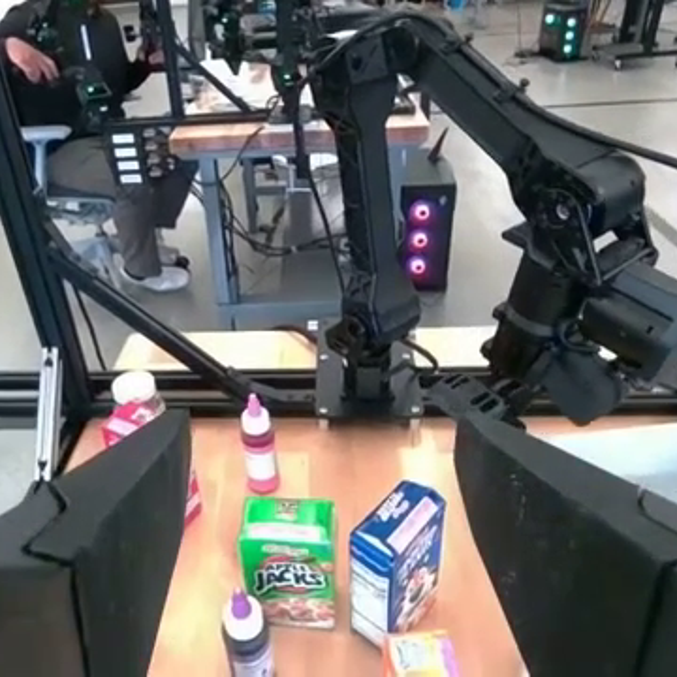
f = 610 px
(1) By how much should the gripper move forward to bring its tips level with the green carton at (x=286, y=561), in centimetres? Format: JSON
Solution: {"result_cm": 28.2}
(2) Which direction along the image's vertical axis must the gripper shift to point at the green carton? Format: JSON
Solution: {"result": "down"}
